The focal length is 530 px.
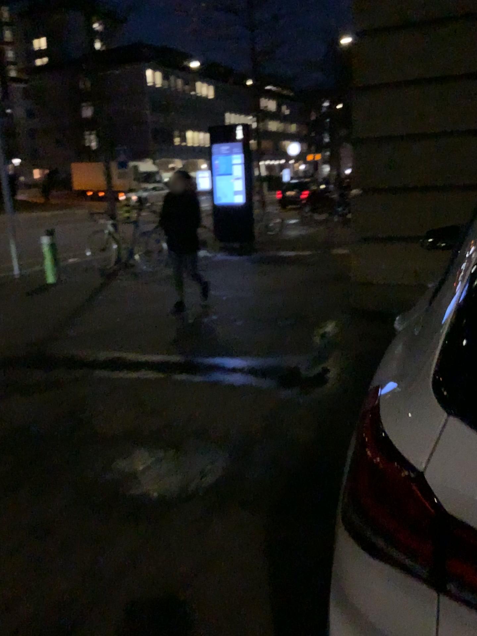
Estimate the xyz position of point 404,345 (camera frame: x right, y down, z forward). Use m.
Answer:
(0.36, 0.07, 1.15)

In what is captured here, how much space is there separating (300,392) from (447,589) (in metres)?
2.96

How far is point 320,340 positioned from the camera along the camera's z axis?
188 inches

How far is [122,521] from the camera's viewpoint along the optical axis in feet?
7.68

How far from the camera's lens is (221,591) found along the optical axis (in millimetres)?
1930

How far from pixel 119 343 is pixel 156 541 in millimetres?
2818

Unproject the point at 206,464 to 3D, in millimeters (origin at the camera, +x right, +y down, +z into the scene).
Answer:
(-164, 807, 2799)

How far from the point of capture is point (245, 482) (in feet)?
8.64

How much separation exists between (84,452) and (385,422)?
2371mm

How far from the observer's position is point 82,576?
2.02 m

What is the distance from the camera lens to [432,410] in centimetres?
84

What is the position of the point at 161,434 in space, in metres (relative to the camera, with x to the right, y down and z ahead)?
(-0.45, 0.73, 3.13)

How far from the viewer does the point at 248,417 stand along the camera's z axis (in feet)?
11.0

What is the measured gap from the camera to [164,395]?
3713mm

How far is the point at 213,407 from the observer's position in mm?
3514
